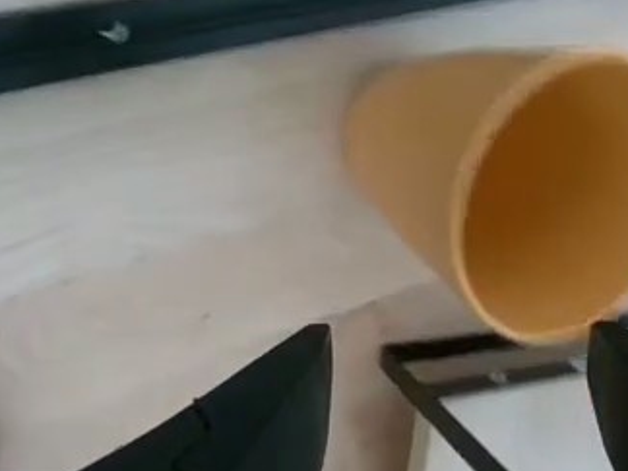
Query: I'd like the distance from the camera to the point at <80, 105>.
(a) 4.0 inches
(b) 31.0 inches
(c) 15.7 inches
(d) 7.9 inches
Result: (d) 7.9 inches
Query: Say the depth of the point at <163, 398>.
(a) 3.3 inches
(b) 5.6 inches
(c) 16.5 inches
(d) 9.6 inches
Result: (d) 9.6 inches
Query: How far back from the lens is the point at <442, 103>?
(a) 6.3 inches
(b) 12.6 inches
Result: (a) 6.3 inches
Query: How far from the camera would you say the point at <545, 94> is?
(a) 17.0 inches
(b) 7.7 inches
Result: (b) 7.7 inches
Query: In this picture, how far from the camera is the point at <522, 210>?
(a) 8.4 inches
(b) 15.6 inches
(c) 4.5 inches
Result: (a) 8.4 inches
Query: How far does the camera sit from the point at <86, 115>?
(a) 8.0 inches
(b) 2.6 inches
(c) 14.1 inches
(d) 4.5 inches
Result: (a) 8.0 inches
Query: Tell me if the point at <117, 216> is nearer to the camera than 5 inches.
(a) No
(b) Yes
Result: (a) No
